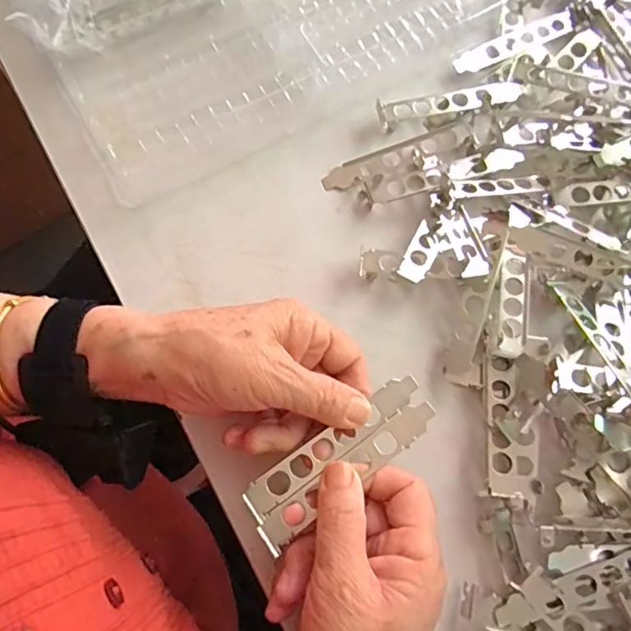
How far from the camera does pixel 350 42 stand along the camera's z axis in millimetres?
425

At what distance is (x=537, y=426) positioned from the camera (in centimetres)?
34.1

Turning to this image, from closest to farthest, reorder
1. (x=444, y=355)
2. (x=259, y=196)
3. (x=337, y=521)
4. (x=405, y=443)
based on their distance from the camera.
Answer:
1. (x=337, y=521)
2. (x=405, y=443)
3. (x=444, y=355)
4. (x=259, y=196)

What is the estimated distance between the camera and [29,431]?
27.6 cm

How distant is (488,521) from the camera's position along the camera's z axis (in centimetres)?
32.4

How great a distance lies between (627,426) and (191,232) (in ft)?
1.016

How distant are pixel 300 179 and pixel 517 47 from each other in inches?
8.35

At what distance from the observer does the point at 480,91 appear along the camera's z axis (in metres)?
0.406

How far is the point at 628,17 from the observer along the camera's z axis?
1.438 ft

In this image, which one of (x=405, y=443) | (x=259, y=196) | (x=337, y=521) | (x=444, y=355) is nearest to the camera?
(x=337, y=521)

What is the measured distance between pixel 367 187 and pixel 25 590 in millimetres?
306

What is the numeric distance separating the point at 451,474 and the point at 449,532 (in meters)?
0.035

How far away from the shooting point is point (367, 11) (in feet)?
1.408

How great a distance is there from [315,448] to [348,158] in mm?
219

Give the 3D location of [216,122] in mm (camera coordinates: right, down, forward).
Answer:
(-75, -147, 397)

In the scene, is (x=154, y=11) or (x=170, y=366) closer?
(x=170, y=366)

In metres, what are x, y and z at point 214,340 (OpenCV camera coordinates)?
(-0.052, 0.013, 0.267)

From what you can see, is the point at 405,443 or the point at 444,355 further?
the point at 444,355

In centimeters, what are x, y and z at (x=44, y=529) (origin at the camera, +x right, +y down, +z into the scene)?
(-11.6, 9.1, 22.3)

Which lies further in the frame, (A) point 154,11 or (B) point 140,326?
(A) point 154,11

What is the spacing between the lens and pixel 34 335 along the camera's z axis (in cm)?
27.5

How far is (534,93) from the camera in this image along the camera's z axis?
0.410 m

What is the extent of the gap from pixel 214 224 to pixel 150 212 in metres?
0.048
